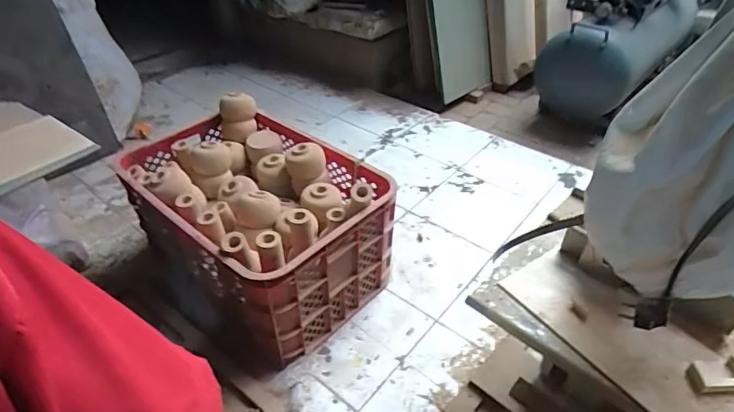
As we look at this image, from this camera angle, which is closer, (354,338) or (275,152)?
(354,338)

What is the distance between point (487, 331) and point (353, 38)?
5.257 ft

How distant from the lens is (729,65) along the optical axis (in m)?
0.449

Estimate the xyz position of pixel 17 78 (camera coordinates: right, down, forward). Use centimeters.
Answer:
(-114.4, -41.6, 150.2)

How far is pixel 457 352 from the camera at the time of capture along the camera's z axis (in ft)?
3.495

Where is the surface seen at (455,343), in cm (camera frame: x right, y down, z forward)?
(20.8, 32.5, 108.4)

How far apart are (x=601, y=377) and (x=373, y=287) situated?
2.097 ft

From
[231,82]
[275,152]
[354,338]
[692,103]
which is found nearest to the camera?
[692,103]

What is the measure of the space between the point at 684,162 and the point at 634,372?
12.47 inches

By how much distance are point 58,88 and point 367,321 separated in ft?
4.331

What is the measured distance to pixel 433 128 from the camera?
1.841 m

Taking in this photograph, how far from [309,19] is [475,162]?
1294 mm

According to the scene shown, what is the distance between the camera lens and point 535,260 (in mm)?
788

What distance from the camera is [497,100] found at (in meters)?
2.086

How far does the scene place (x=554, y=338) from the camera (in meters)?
0.673

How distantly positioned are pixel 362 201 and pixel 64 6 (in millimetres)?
1463

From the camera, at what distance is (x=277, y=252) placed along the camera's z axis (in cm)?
86.2

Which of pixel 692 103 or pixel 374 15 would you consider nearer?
pixel 692 103

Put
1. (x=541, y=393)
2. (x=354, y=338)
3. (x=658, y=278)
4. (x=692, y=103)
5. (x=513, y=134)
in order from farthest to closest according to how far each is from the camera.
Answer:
(x=513, y=134) → (x=354, y=338) → (x=541, y=393) → (x=658, y=278) → (x=692, y=103)

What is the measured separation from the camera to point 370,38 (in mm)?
2110

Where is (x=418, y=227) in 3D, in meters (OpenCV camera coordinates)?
(0.158, 0.065, 1.404)

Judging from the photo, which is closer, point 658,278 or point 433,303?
point 658,278

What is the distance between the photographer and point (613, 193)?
53.4cm
